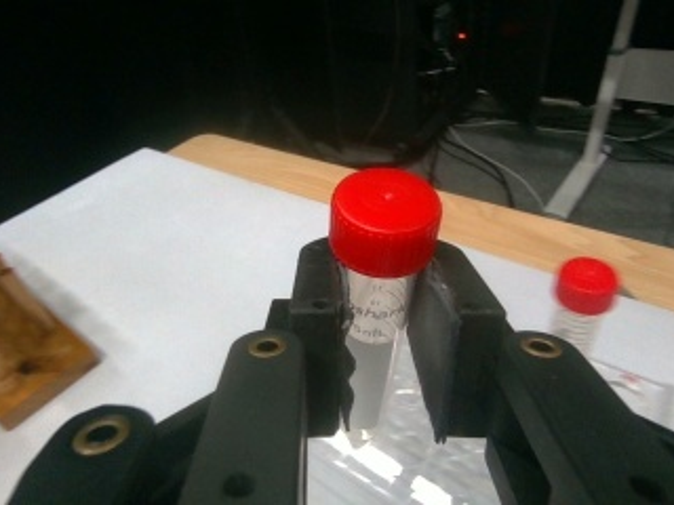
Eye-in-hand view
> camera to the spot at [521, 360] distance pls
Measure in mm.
66
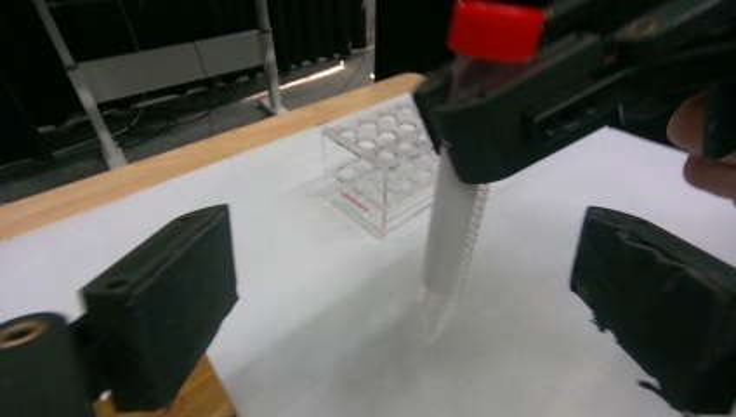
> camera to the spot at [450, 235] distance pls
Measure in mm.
116
